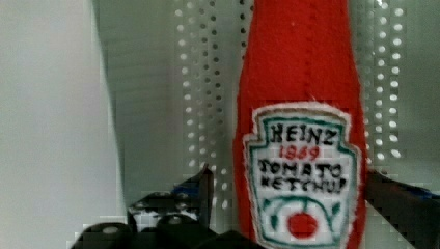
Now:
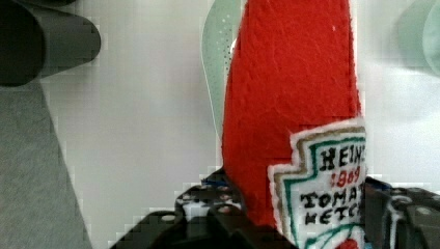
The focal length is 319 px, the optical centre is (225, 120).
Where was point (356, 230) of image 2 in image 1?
moved
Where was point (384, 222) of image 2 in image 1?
on the gripper
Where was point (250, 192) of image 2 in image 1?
moved
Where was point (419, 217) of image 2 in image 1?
on the gripper
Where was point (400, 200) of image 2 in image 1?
on the gripper
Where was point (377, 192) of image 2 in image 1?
on the gripper
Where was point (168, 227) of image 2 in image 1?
on the gripper
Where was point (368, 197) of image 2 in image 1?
on the gripper
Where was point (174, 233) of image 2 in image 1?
on the gripper
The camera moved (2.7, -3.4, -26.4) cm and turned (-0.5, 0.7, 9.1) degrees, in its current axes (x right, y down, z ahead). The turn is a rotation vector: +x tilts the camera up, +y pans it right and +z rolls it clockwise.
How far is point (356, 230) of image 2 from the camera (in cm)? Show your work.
In image 1: it moved, so can't triangulate
Depth ≈ 13.1 cm
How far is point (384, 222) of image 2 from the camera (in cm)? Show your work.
In image 1: it moves with the camera, so can't triangulate
Depth ≈ 12.1 cm
